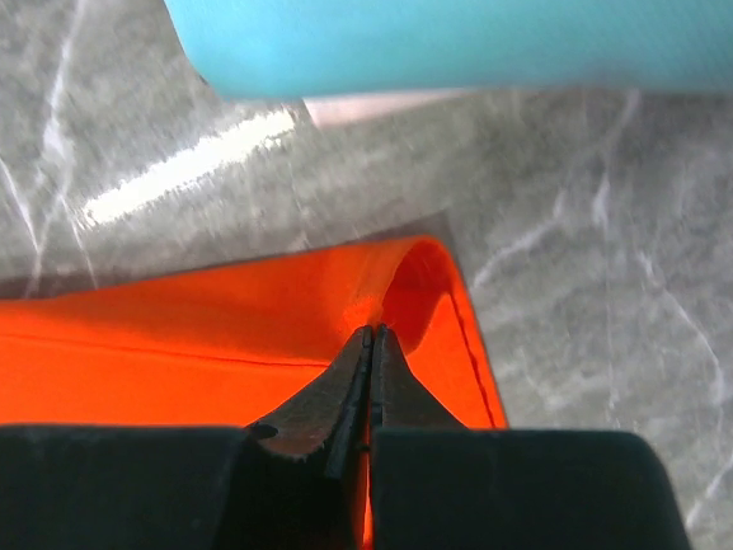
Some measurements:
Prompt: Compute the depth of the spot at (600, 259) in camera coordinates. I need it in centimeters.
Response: Estimated at 19.7 cm.

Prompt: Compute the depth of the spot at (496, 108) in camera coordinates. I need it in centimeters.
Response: Estimated at 18.1 cm.

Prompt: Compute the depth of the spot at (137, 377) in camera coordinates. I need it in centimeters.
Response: Estimated at 23.8 cm.

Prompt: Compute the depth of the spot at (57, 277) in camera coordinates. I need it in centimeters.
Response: Estimated at 22.8 cm.

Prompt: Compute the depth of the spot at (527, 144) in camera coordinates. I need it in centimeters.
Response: Estimated at 18.4 cm.

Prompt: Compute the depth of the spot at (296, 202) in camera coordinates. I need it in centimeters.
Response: Estimated at 20.3 cm.

